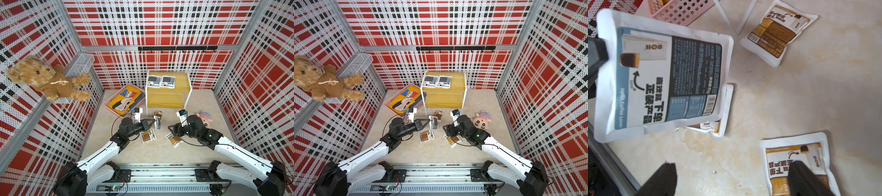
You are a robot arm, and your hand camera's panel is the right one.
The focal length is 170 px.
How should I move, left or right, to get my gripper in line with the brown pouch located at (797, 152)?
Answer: right
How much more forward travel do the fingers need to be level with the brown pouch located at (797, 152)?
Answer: 0.111 m
